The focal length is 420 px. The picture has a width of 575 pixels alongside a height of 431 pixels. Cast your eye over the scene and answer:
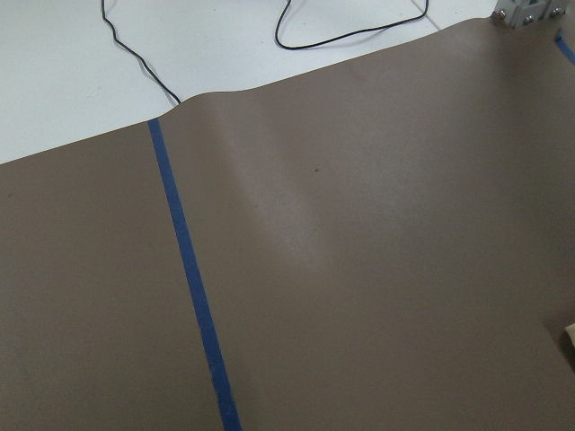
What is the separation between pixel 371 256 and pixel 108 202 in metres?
0.22

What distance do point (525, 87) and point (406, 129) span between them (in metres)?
0.12

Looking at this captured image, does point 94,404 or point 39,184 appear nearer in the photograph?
point 94,404

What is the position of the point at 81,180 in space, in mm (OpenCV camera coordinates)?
(-179, -33, 362)

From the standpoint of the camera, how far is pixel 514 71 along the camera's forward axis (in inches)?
15.55

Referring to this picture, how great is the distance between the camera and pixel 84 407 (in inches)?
10.47

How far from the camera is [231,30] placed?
0.63 m

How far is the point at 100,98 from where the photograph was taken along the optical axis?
569 millimetres

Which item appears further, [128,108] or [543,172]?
[128,108]

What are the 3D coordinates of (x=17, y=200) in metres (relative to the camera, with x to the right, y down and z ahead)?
(-0.231, -0.015, 0.356)

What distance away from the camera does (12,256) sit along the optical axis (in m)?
0.33

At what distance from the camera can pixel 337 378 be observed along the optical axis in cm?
26.5

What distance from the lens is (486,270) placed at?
0.29 meters

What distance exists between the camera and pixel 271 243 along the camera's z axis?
0.32 metres

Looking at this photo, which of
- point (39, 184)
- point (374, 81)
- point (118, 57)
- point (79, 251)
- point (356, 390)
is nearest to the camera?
point (356, 390)

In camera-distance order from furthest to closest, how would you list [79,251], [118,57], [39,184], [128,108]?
[118,57] → [128,108] → [39,184] → [79,251]

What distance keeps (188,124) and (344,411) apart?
0.28 meters

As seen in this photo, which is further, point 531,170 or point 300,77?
point 300,77

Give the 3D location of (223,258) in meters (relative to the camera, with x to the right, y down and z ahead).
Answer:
(-0.049, 0.030, 0.314)

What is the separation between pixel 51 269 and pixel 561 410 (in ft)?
1.18

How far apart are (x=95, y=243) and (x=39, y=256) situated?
44mm

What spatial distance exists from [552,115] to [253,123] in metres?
0.26

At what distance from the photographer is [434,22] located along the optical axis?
0.61 metres
